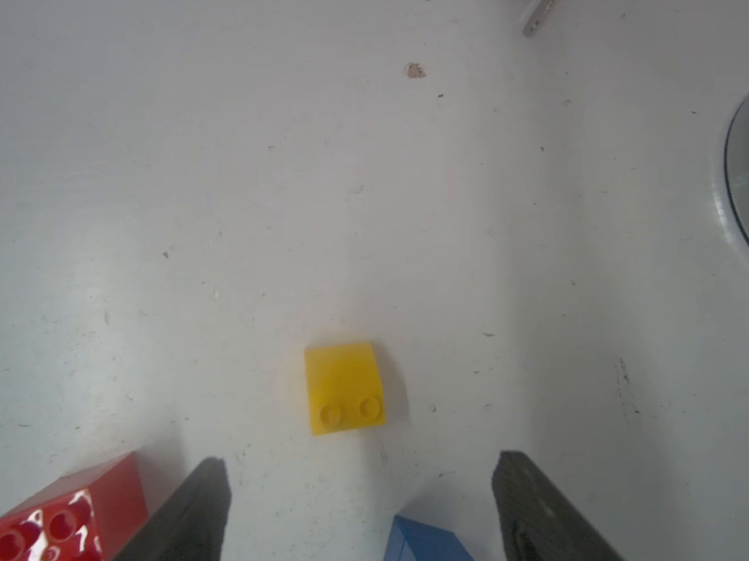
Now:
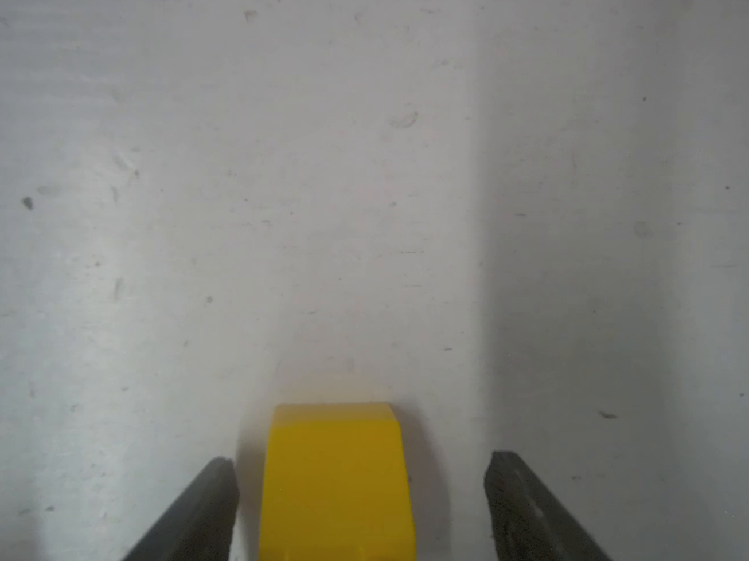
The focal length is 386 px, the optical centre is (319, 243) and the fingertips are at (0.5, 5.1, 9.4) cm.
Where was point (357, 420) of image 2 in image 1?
[348, 345]
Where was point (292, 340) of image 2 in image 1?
[309, 311]
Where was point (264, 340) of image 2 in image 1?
[294, 313]
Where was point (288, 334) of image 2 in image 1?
[307, 308]
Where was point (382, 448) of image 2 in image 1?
[362, 353]
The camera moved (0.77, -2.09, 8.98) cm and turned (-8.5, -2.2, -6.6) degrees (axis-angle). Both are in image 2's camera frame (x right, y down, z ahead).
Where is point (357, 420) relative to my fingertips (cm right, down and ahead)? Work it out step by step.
Same point in image 1: (348, 345)
Lens distortion: small
Corrected for the turn = (348, 345) rotated by (8.5, 2.2, 6.6) degrees = (354, 289)
Parallax in y = 289 - 420 = -131 px
Pixels from centre = 289 - 243 = 46 px
Depth = (focal length * move down - pixels from centre * move ahead) / parallax = (386 * (-2.09) - 46 * 8.98) / (-131) = (-806.74 - 413.08) / (-131) = -1219.82 / (-131) = 9.3 cm
Right of the camera: about 0.9 cm
Down from the camera: about 4.0 cm
Offset = (right, down, depth) - fingertips = (0.9, 4.0, 9.3) - (0.5, 5.1, 9.4) = (0.4, -1.1, -0.1) cm
Would closing now pinch that exact spot? maybe
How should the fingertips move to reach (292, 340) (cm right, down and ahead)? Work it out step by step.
Same point in image 1: (309, 311)
Lens distortion: small
Corrected for the turn = (309, 311) rotated by (8.5, 2.2, 6.6) degrees = (319, 252)
Parallax in y = 252 - 340 = -88 px
Pixels from centre = 252 - 243 = 9 px
Depth = (focal length * move down - pixels from centre * move ahead) / parallax = (386 * (-2.09) - 9 * 8.98) / (-88) = (-806.74 - 80.82) / (-88) = -887.56 / (-88) = 10.1 cm
Right of the camera = (x - centre x) * depth / focal length = (292 - 319) * 10.1 / 386 = -0.7 cm
Down from the camera = (y - centre y) * depth / focal length = (340 - 243) * 10.1 / 386 = 2.5 cm
Offset = (right, down, depth) - fingertips = (-0.7, 2.5, 10.1) - (0.5, 5.1, 9.4) = (-1.2, -2.6, 0.7) cm
Would closing now pinch that exact spot? no
